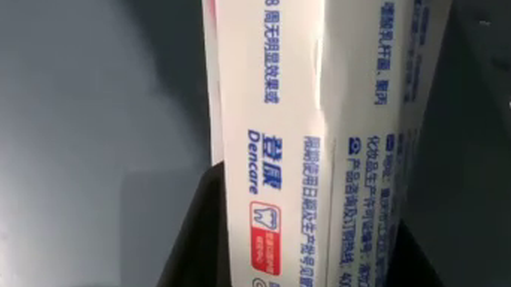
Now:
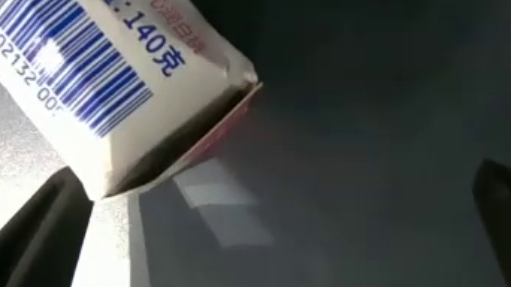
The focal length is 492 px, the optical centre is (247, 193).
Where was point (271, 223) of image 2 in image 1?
[203, 169]
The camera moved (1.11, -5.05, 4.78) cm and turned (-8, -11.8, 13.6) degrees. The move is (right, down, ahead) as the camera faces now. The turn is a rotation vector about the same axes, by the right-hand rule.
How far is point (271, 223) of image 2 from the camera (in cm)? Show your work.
Same point in image 1: (203, 169)
Lens distortion: small
Corrected for the turn = (203, 169) rotated by (8, 11.8, -13.6) degrees = (291, 99)
Disparity in y = 99 - 223 = -124 px
Pixels from centre = 99 - 193 = -94 px
Depth = (focal length * move down - pixels from centre * move ahead) / disparity = (492 * (-5.05) - (-94) * 4.78) / (-124) = (-2484.6 - (-449.32)) / (-124) = -2035.28 / (-124) = 16.4 cm
